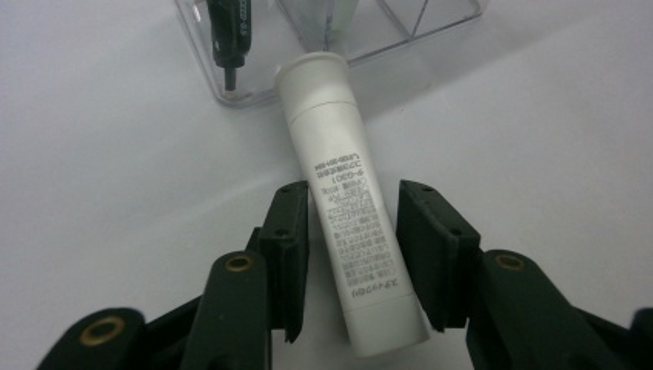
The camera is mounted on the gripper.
Does the camera see the surface at (x=273, y=159) at a greater distance than the surface at (x=635, y=23)?
=> No
Compute the depth of the surface at (x=94, y=158) in camera coordinates.
=> From the viewpoint of this photo, the surface at (x=94, y=158) is 11.7 centimeters away.
Tell me the distance from the viewpoint to the surface at (x=105, y=79).
=> The distance from the camera to the surface at (x=105, y=79) is 12.9 centimeters.
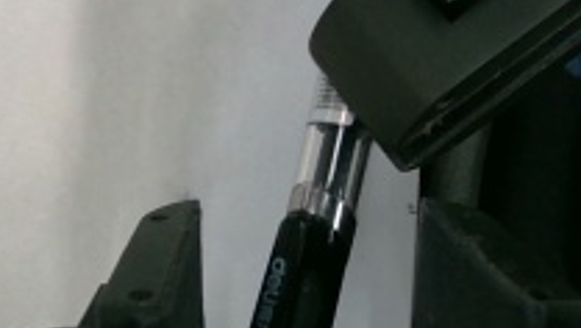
Does the camera see the surface at (x=237, y=298) at a greater distance than the surface at (x=507, y=271)?
=> Yes
Compute the depth of the surface at (x=207, y=198) in camera coordinates.
=> From the viewpoint of this photo, the surface at (x=207, y=198) is 15.8 centimeters away.
Tell me the distance from the viewpoint to the surface at (x=496, y=6).
=> The distance from the camera to the surface at (x=496, y=6) is 8.3 centimeters.
